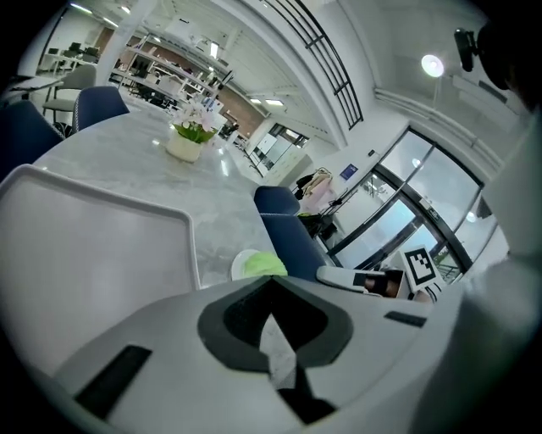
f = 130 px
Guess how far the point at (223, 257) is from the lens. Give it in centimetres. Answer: 26.2 centimetres
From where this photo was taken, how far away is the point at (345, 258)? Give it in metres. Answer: 2.865 metres
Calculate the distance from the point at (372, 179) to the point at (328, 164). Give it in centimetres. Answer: 128.6 centimetres
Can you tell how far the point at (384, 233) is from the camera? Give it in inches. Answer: 94.4 inches
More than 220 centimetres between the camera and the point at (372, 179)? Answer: yes
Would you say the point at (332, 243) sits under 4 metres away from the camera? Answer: yes
